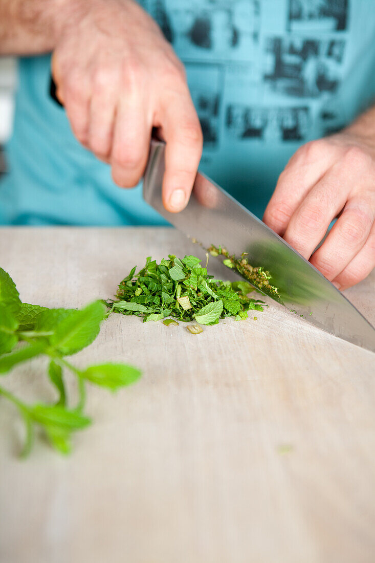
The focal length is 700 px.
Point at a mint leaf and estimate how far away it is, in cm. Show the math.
Position in the image: (59, 417)
Endpoints: (28, 411), (89, 424)
Apparent span = sqrt((89 - 28)**2 + (424 - 411)**2) = 62 px
Physical span ~ 2.8 cm
Depth = focal length * physical span / apparent span = 700 * 2.8 / 62 = 31.6 cm
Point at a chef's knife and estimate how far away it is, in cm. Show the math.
Position in the image: (259, 247)
Endpoints: (49, 87), (374, 342)
Apparent span = sqrt((374 - 49)**2 + (342 - 87)**2) = 413 px
Physical span ~ 25.8 cm
Depth = focal length * physical span / apparent span = 700 * 25.8 / 413 = 43.7 cm
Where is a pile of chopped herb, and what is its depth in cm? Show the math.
Position in the image: (182, 294)
Endpoints: (118, 289), (263, 303)
Apparent span = sqrt((263 - 118)**2 + (303 - 289)**2) = 146 px
Physical span ~ 8.9 cm
Depth = focal length * physical span / apparent span = 700 * 8.9 / 146 = 42.7 cm
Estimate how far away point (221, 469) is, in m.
0.318
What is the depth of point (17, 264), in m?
0.488
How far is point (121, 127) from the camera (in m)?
0.480
